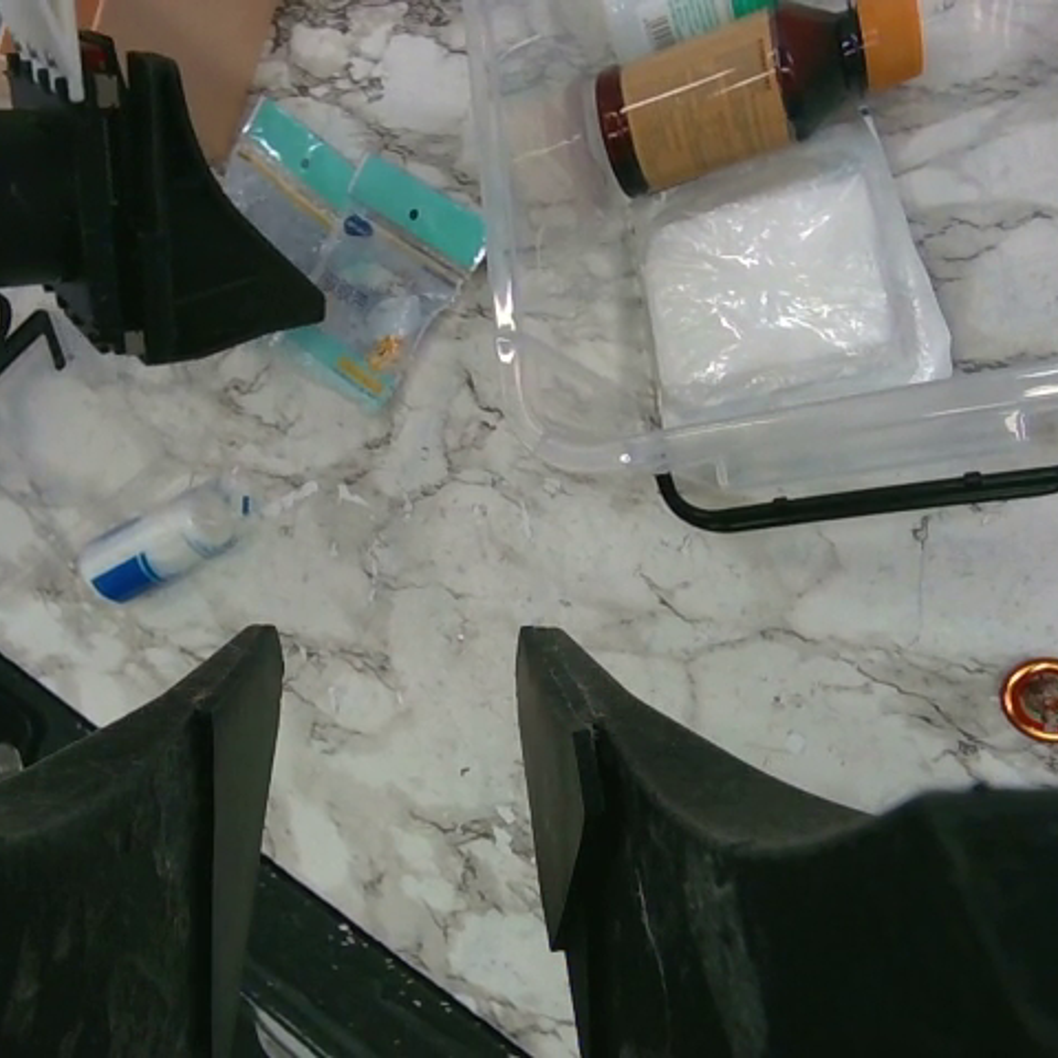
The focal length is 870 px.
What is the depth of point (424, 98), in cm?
38.2
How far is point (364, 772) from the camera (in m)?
0.386
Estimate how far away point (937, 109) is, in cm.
28.6
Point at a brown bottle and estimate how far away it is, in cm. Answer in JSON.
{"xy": [721, 100], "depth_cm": 27.8}
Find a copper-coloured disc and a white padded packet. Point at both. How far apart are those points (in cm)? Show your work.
Copper-coloured disc: at (1045, 697), depth ~ 26.4 cm
White padded packet: at (790, 287), depth ~ 28.7 cm
Gap in the image plane ~ 14.9 cm
Depth gap = 28.7 - 26.4 = 2.3 cm
Total distance = sqrt(gap in the image plane**2 + depth gap**2) = sqrt(14.9**2 + 2.3**2) = 15.1 cm
